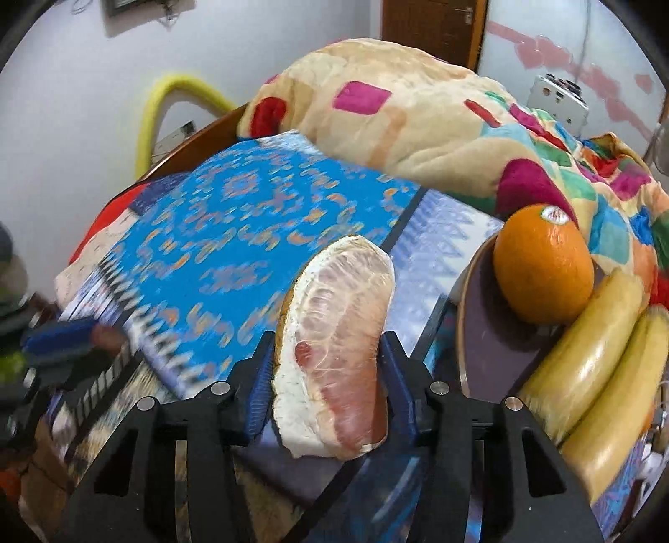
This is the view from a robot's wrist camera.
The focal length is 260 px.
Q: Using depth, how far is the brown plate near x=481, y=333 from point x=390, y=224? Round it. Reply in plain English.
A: The segment joining the brown plate near x=481, y=333 and point x=390, y=224 has a length of 9 cm.
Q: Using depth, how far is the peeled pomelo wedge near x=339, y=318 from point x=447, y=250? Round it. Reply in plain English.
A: The segment joining the peeled pomelo wedge near x=339, y=318 and point x=447, y=250 has a length of 9 cm.
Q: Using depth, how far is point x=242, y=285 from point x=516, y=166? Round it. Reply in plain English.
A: The segment joining point x=242, y=285 and point x=516, y=166 has a length of 34 cm.
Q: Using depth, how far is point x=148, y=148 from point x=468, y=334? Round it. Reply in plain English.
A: The segment joining point x=148, y=148 and point x=468, y=334 has a length of 119 cm.
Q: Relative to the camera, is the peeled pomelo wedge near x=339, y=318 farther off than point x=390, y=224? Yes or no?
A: no
